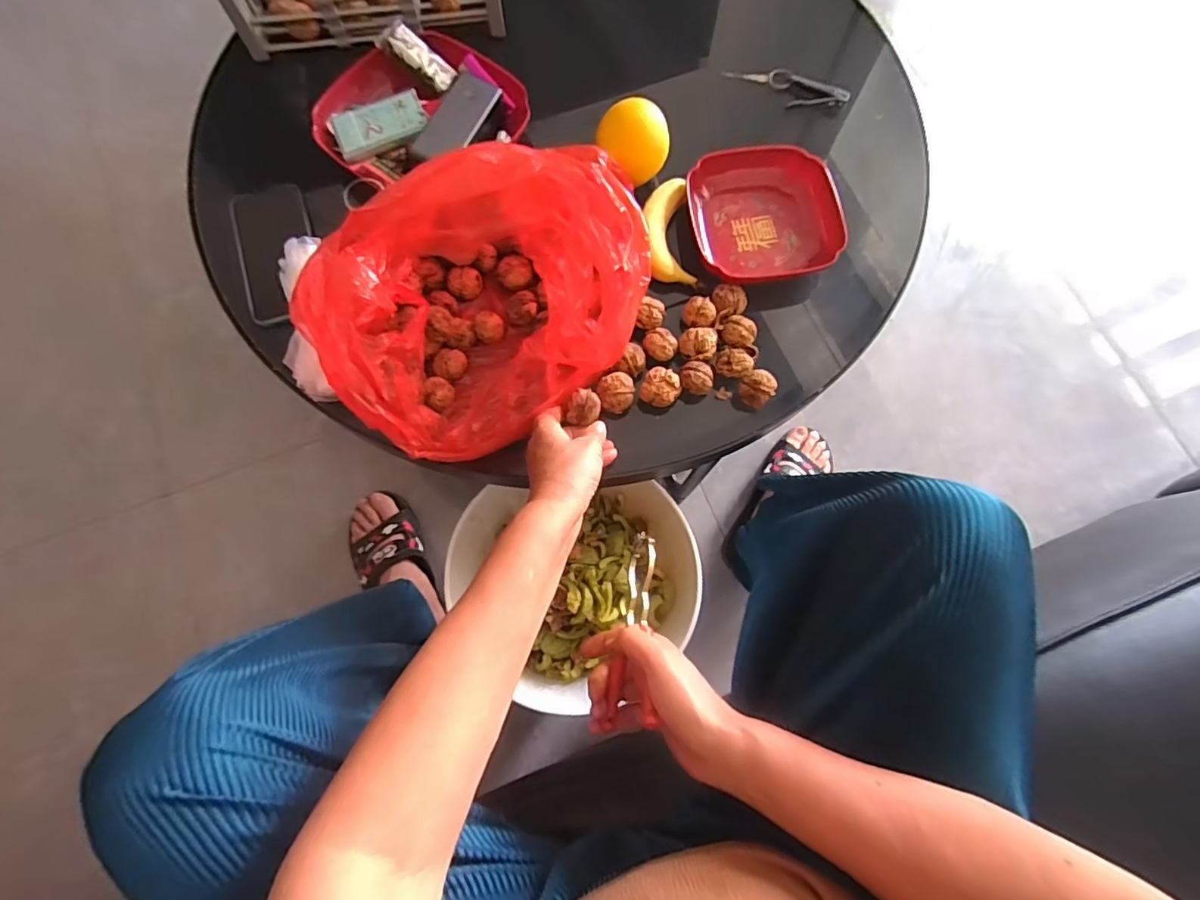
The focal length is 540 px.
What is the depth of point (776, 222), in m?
0.57
